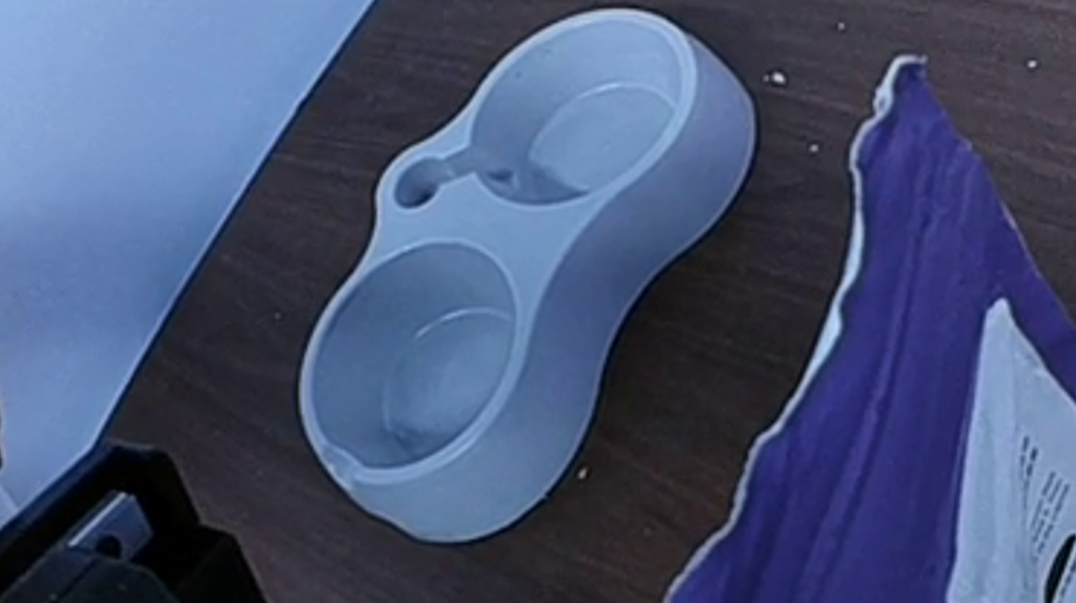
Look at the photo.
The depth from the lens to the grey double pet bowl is 505 mm.
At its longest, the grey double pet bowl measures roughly 291 mm.
